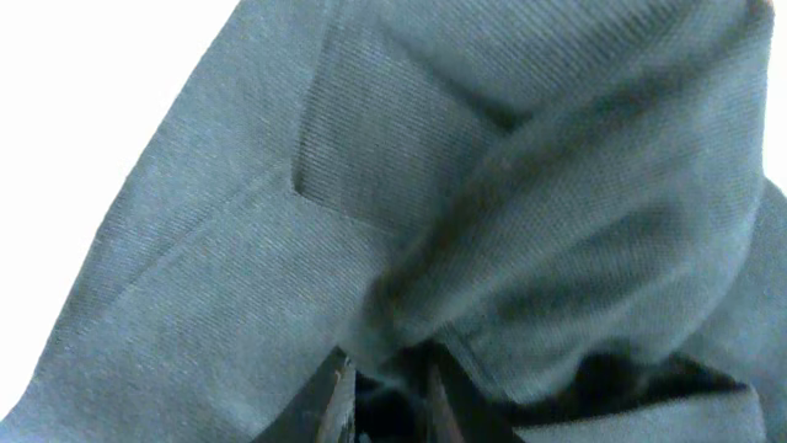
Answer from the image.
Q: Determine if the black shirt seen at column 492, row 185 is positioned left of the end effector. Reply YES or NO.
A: NO
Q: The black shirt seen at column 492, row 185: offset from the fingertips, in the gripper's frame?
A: 2.3 cm right; 4.1 cm up; 1.3 cm forward
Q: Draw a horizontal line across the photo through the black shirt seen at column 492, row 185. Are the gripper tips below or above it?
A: below
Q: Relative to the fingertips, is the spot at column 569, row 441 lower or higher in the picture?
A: lower
